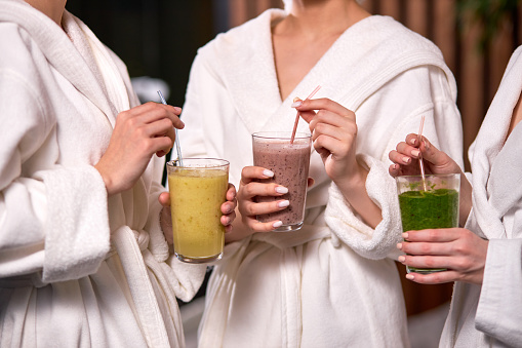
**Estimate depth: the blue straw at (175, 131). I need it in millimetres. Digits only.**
1302

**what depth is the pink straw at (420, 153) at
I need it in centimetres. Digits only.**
124

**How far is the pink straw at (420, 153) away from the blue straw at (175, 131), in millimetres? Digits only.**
354

